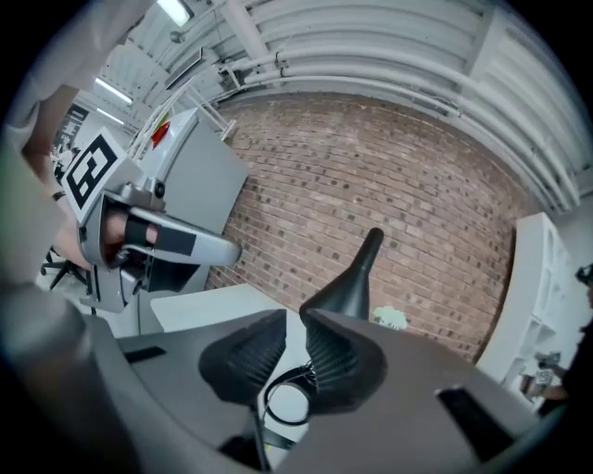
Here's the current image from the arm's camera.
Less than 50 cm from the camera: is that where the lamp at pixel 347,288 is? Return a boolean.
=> True
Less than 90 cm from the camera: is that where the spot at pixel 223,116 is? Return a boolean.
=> False
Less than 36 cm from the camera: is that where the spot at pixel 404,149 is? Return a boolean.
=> False
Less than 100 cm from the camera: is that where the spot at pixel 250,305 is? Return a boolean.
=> True
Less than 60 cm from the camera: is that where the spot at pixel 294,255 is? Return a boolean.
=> False
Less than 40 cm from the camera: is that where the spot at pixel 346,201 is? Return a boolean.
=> False
